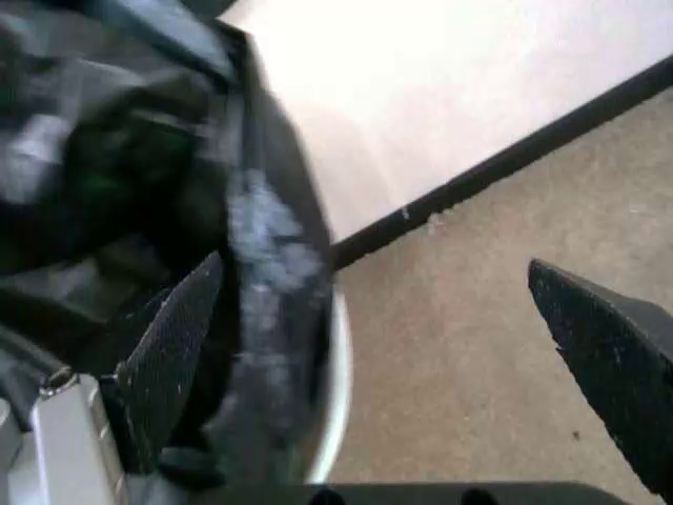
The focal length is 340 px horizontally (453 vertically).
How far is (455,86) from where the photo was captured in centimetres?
45.9

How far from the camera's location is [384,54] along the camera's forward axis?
40.2 centimetres

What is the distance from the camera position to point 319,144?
0.466m

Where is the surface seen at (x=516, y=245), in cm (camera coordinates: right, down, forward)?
(30.4, -1.0, 55.9)

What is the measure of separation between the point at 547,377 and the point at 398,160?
31.4 centimetres

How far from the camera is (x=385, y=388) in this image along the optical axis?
543 millimetres

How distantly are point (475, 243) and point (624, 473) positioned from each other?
0.297 metres

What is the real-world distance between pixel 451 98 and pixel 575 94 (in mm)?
225

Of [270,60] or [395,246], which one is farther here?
[395,246]

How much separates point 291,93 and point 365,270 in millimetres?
306

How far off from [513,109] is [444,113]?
12.2cm

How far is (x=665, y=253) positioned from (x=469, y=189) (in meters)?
0.276

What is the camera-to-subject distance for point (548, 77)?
489mm

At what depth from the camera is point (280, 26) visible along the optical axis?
353 mm

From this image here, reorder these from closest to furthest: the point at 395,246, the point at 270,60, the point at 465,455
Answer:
the point at 270,60
the point at 465,455
the point at 395,246

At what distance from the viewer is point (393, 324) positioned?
57.8 cm

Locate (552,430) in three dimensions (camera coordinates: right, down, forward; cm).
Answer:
(29.2, 17.6, 44.7)

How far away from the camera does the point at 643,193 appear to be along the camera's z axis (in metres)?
0.522

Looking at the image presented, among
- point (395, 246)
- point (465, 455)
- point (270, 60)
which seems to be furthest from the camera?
point (395, 246)

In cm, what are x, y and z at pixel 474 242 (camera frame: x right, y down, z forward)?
(24.5, -1.4, 58.6)

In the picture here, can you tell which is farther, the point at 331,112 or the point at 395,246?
the point at 395,246

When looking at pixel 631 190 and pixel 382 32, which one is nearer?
pixel 382 32

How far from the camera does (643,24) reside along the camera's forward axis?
1.544ft
